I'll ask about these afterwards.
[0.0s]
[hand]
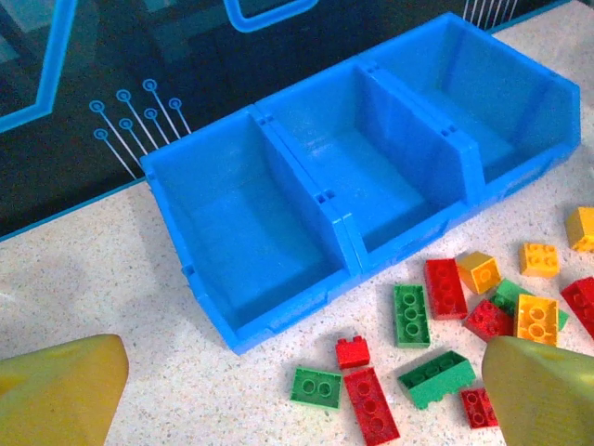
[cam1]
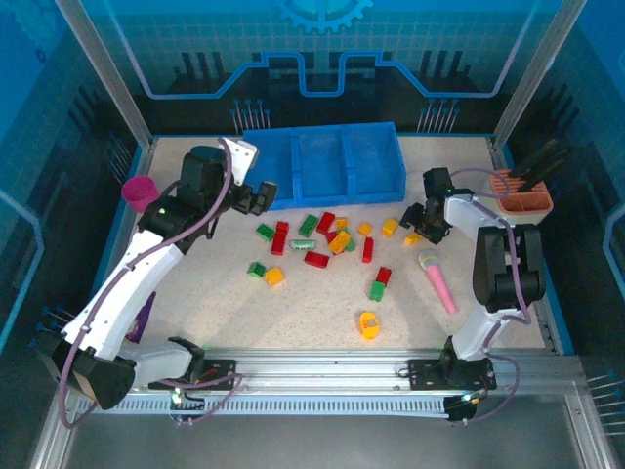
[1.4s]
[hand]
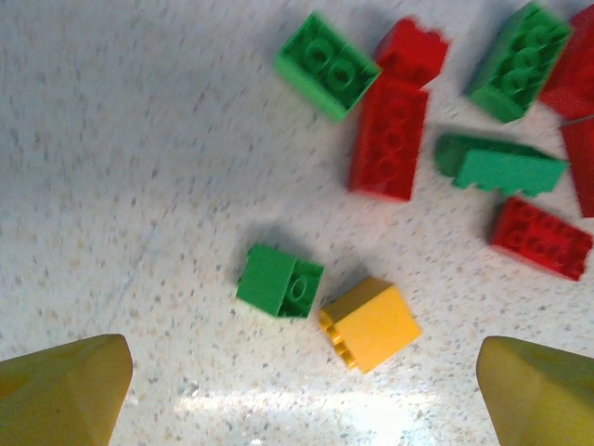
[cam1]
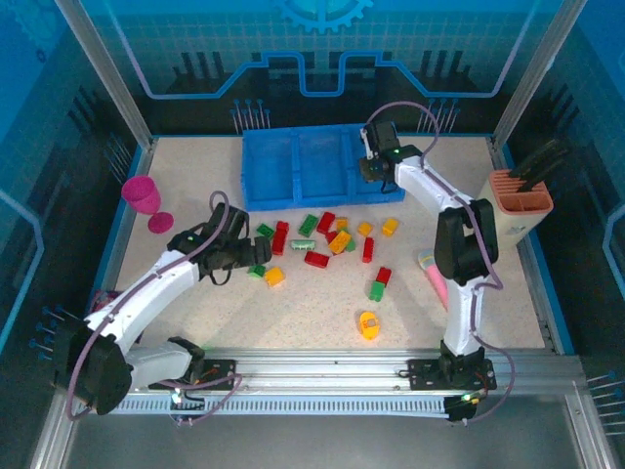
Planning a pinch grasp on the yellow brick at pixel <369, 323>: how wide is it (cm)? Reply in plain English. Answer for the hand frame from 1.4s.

For the yellow brick at pixel <369, 323>, the width is 4.6 cm.

